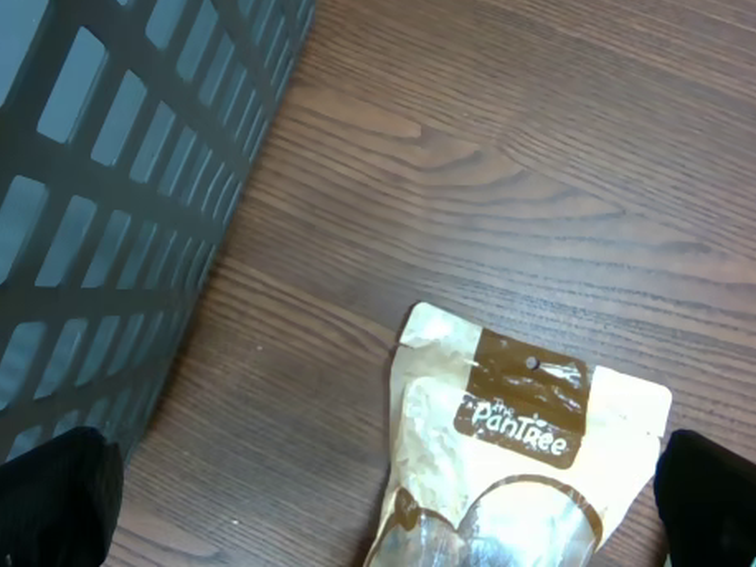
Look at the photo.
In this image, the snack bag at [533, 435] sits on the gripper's right.
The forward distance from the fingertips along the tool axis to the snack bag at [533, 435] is 158 millimetres.
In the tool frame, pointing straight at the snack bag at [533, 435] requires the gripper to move down.
